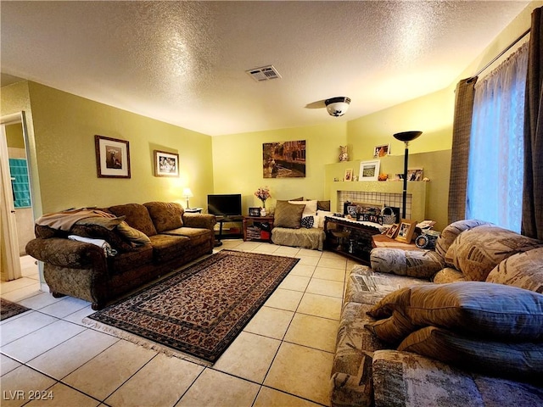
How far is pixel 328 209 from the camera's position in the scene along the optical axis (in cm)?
441

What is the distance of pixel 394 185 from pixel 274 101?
2.08m

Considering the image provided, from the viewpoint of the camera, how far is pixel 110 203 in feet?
10.3

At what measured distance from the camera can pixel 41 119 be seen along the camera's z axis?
2.40 m

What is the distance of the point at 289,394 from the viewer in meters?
1.28

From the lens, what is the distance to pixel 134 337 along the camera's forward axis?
5.80 feet

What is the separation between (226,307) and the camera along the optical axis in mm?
2158

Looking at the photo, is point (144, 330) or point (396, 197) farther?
point (396, 197)

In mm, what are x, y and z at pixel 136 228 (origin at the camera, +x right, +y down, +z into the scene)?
(-1913, 354, 3109)

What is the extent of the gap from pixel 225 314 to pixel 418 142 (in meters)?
3.28

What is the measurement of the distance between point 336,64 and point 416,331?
229cm

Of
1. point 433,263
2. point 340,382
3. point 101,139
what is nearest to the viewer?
point 340,382

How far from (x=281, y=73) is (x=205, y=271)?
2.61 meters

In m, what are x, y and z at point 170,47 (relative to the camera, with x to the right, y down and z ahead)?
(-0.85, -1.31, 1.85)

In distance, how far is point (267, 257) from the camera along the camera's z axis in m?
3.60

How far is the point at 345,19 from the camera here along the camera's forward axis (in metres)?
1.56

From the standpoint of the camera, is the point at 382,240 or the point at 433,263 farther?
the point at 382,240

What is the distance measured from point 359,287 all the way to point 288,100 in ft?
8.36

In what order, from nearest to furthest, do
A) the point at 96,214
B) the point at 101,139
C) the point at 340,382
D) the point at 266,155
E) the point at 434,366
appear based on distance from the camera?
the point at 434,366 < the point at 340,382 < the point at 96,214 < the point at 101,139 < the point at 266,155

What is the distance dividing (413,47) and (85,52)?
2.85 meters

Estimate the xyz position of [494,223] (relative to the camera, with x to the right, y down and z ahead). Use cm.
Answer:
(191, 17, 189)

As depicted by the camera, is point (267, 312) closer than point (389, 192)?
Yes

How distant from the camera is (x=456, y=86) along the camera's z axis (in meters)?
2.26
